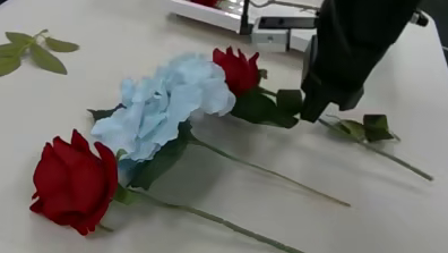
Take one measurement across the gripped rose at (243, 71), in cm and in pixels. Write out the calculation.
Physical span ≈ 5.4 cm
Opposite edges: (230, 48), (254, 88)
Span in the image = √((254 − 230)² + (88 − 48)²) = 47 px
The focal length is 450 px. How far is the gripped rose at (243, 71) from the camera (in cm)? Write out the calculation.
Depth = focal length × physical span ÷ span in the image = 450 × 5.4 ÷ 47 = 51.7 cm
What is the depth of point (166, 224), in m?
0.437
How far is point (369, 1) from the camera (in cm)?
40.5
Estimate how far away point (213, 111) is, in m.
0.442
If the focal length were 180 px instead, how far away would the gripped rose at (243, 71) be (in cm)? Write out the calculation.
Depth = focal length × physical span ÷ span in the image = 180 × 5.4 ÷ 47 = 20.7 cm
